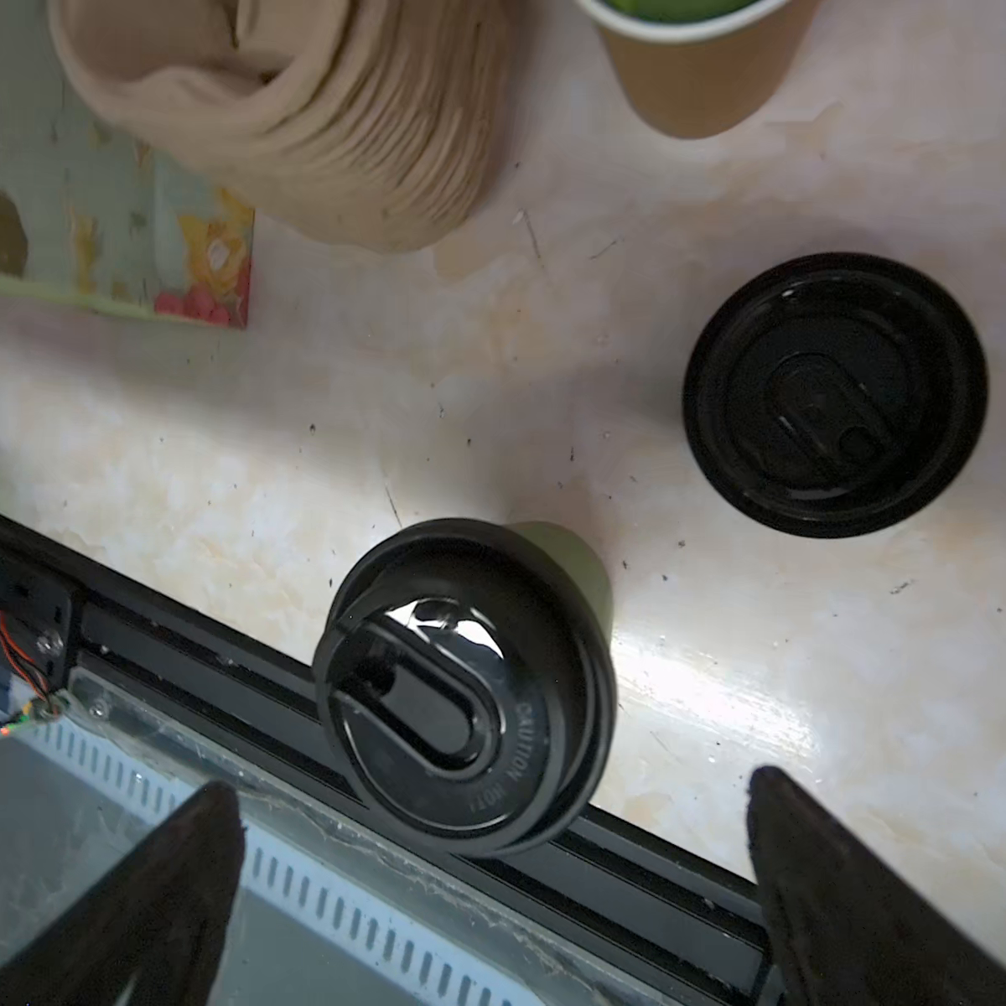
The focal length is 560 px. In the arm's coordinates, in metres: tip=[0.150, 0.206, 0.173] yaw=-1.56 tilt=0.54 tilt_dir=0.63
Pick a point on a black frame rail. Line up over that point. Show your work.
Black frame rail: at (614, 889)
Going straight down, the gripper lands at: (562, 702)
Error right in the image ≈ -0.003 m
Error up in the image ≈ -0.130 m
Image right, in the arm's axes = (cos(yaw), sin(yaw)) = (cos(-1.56), sin(-1.56)) = (0.011, -1.000)
Image up, in the arm's axes = (-sin(yaw), cos(yaw)) = (1.000, 0.011)
Move = error right * image right + error up * image up = -0.003 * (0.011, -1.000) + (-0.130) * (1.000, 0.011) = (-0.130, 0.002) m
Goal = tip + move = (0.150, 0.206) + (-0.130, 0.002) = (0.020, 0.208) m
Distance to move = sqrt((-0.130)^2 + 0.002^2) = 0.130 m
Already lined up (within 0.02 m)? 0.130 >= 0.02, so no
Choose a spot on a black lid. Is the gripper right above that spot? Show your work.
Black lid: at (838, 365)
Going straight down, the gripper lands at: (562, 702)
Error right in the image ≈ 0.079 m
Error up in the image ≈ 0.089 m
Image right, in the arm's axes = (cos(yaw), sin(yaw)) = (cos(-1.56), sin(-1.56)) = (0.011, -1.000)
Image up, in the arm's axes = (-sin(yaw), cos(yaw)) = (1.000, 0.011)
Move = error right * image right + error up * image up = 0.079 * (0.011, -1.000) + 0.089 * (1.000, 0.011) = (0.090, -0.078) m
Goal = tip + move = (0.150, 0.206) + (0.090, -0.078) = (0.240, 0.128) m
Distance to move = sqrt(0.090^2 + (-0.078)^2) = 0.119 m
Lined up (within 0.02 m)? 0.119 >= 0.02, so no
